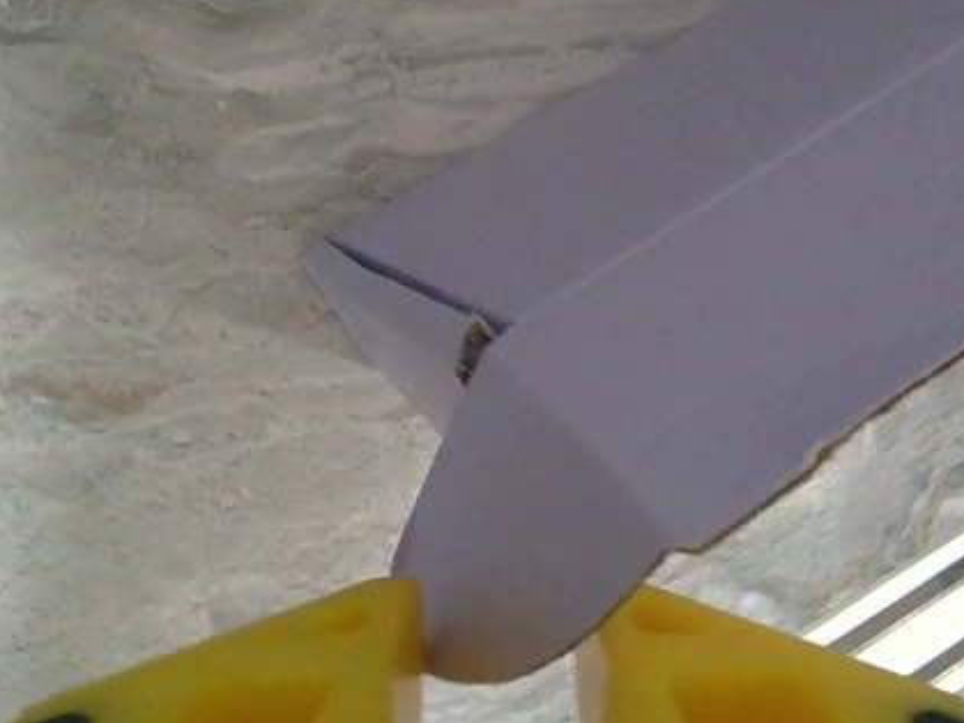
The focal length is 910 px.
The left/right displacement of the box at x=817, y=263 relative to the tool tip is 3.3 centimetres right.
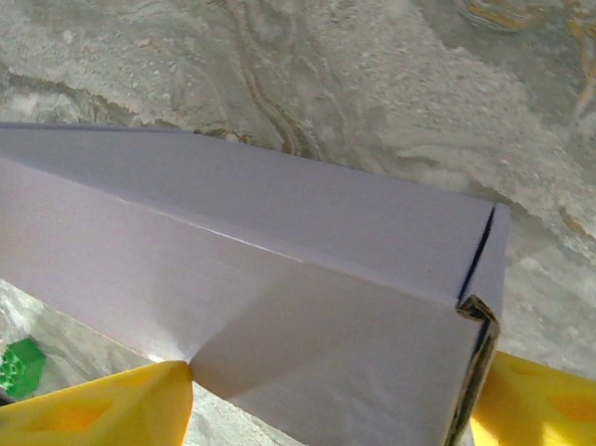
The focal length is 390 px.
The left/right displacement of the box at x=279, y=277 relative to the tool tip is 0.9 centimetres left.
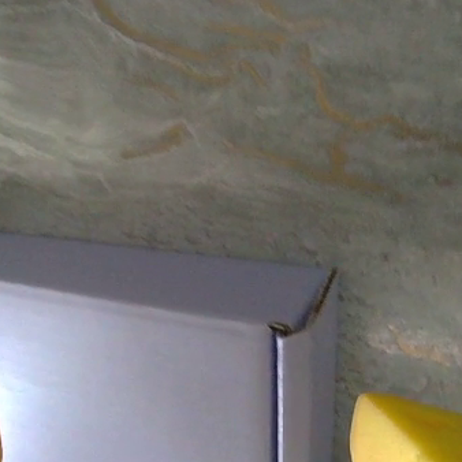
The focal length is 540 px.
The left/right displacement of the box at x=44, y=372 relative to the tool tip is 3.4 centimetres left.
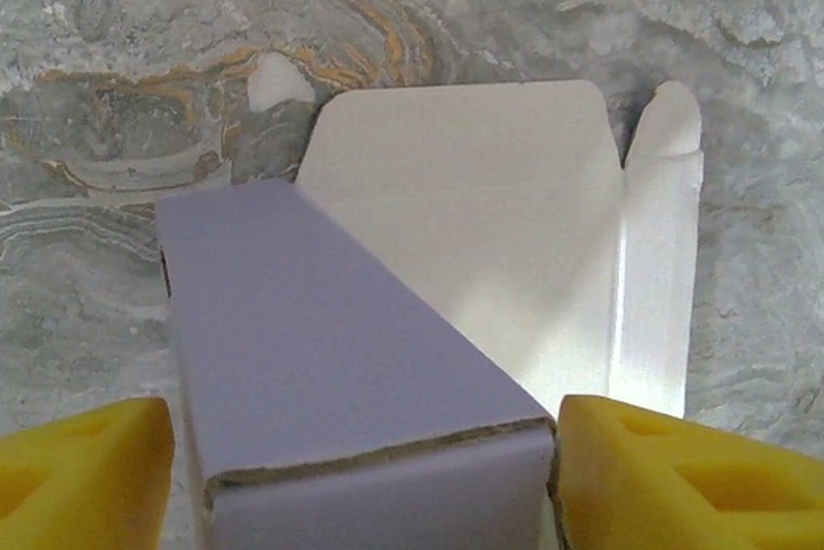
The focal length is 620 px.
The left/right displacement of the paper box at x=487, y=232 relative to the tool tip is 4.8 centimetres right.
